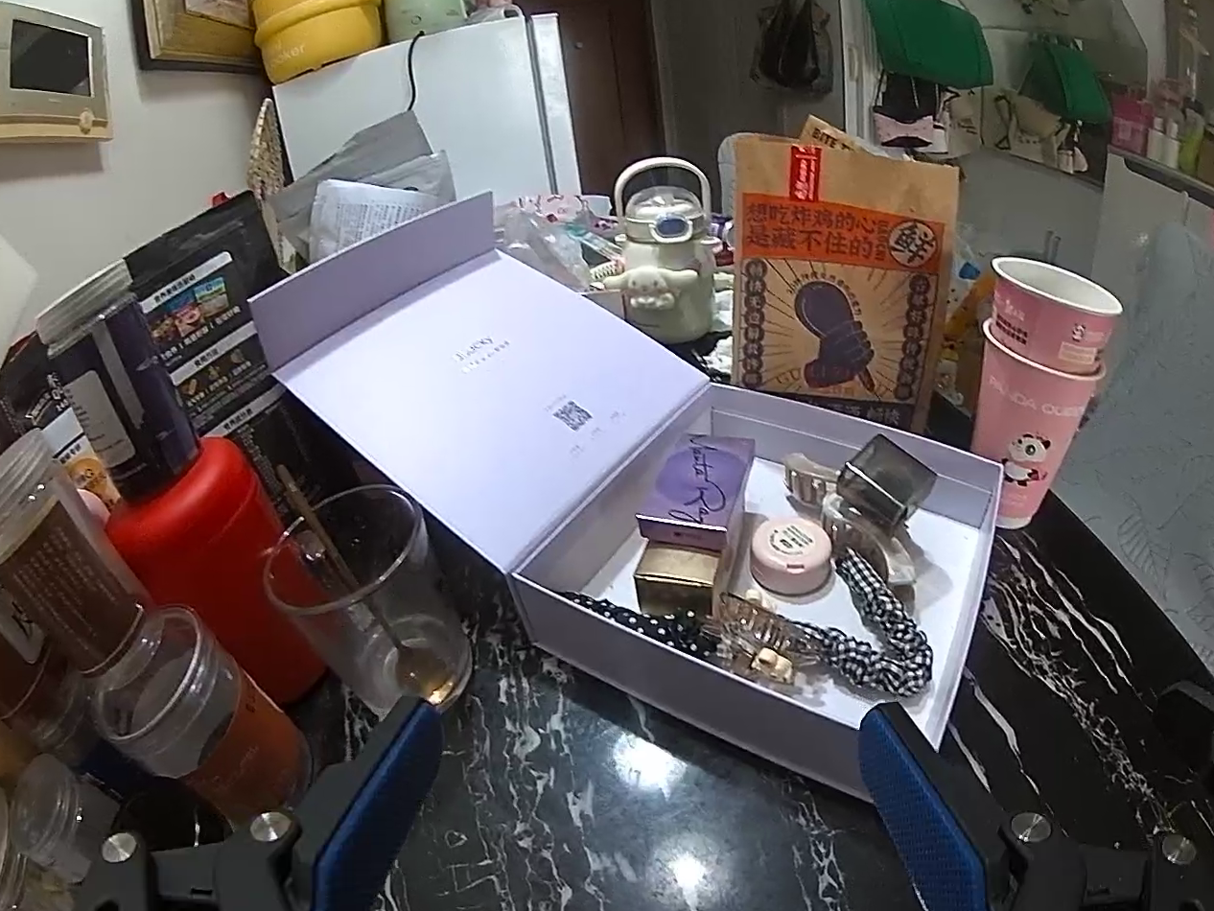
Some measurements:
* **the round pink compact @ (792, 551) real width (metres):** 0.048
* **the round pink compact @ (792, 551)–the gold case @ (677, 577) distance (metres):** 0.075
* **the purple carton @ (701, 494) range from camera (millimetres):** 328
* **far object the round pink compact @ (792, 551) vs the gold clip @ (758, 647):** round pink compact
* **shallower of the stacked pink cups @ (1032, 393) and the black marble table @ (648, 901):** black marble table
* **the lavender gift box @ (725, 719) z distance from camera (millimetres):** 269
